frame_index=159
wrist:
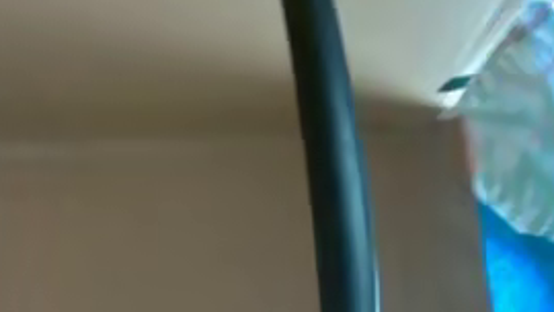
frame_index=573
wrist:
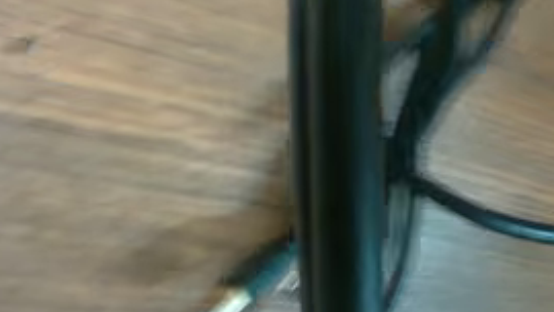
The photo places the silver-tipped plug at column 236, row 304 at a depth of 0.221 m.
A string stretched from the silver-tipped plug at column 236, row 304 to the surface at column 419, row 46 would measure 0.108 m.
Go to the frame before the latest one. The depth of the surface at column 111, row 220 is 1.017 m.
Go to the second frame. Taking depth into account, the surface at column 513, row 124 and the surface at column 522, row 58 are 0.026 m apart.
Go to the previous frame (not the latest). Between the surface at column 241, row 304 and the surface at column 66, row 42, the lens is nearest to the surface at column 66, row 42.
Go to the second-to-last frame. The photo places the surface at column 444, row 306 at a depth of 0.969 m.
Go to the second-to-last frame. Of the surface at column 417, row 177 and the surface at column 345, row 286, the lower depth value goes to the surface at column 345, row 286.
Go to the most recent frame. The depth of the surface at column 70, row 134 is 0.192 m.
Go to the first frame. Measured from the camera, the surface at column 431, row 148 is 1.047 m away.
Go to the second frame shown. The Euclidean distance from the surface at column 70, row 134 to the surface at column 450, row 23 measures 0.129 m.
